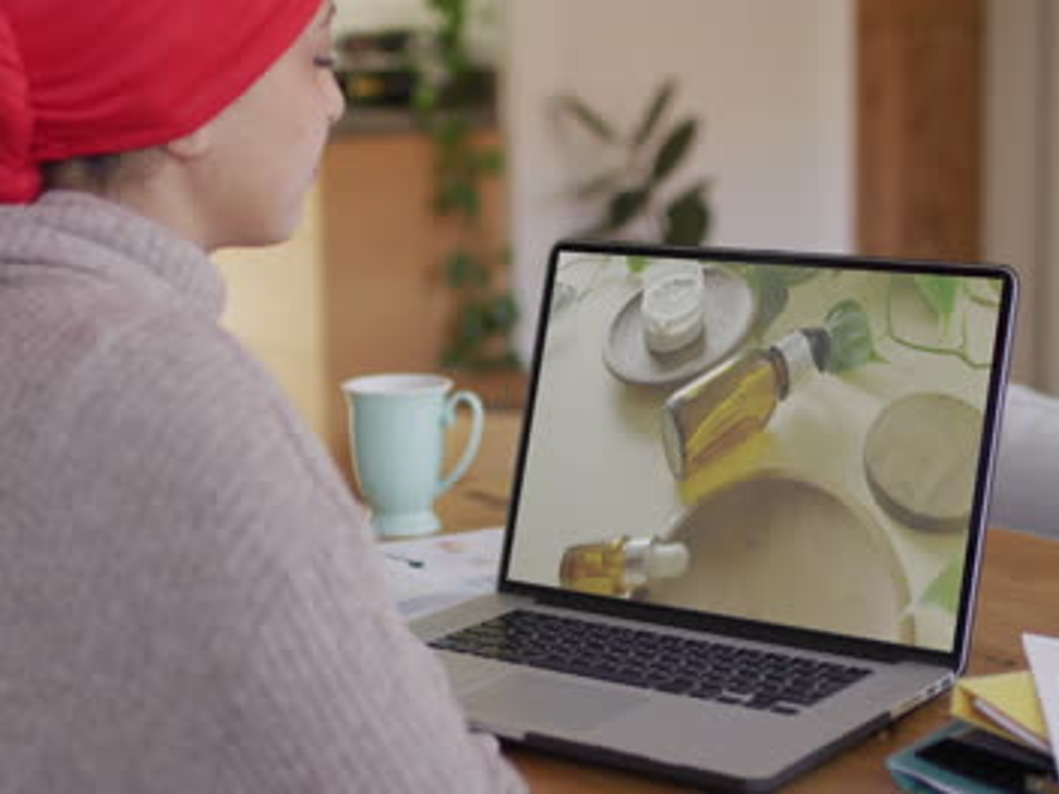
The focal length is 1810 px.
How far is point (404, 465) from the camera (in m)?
1.617
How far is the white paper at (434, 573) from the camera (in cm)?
146.0
